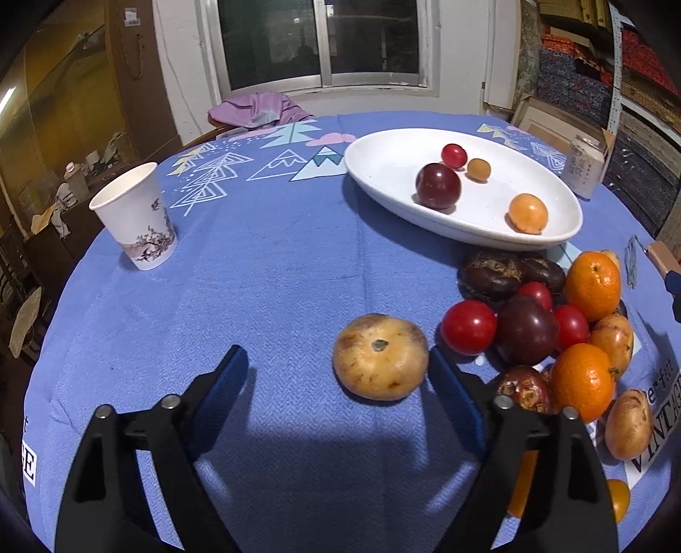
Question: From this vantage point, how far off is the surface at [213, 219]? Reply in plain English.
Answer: The z-distance from the camera to the surface at [213, 219] is 0.243 m.

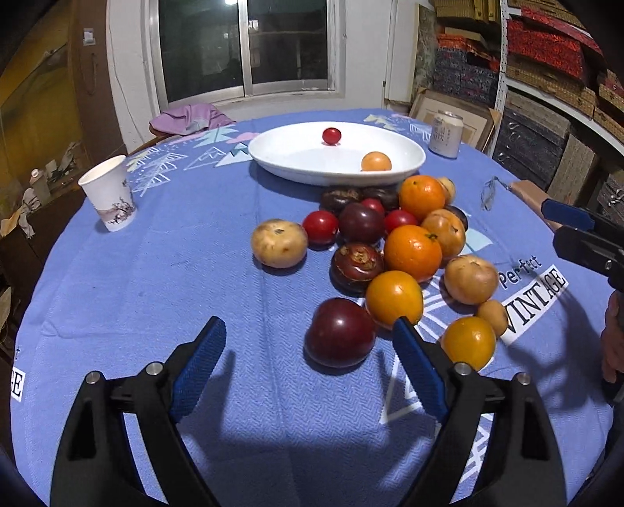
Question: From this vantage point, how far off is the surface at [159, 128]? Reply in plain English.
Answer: The z-distance from the camera to the surface at [159, 128] is 0.844 m.

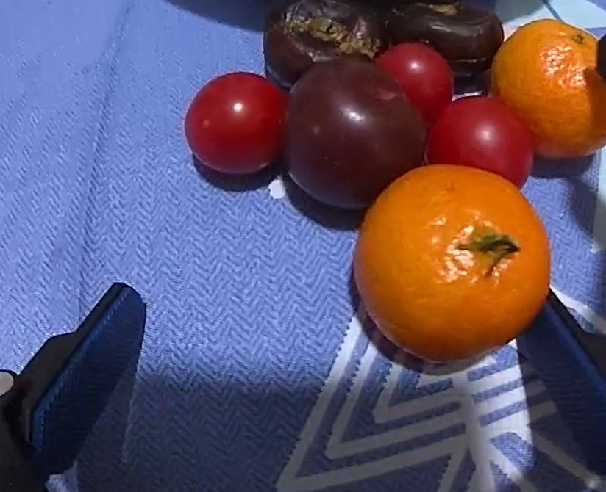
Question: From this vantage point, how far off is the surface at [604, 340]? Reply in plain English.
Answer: The z-distance from the camera to the surface at [604, 340] is 0.078 m.

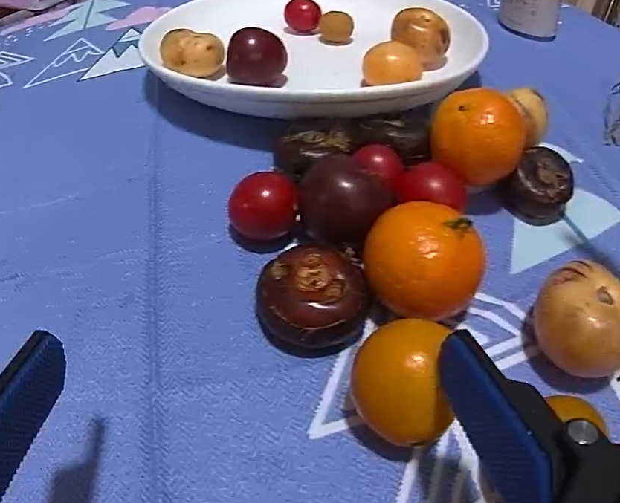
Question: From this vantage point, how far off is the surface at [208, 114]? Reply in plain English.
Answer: The z-distance from the camera to the surface at [208, 114] is 0.276 m.

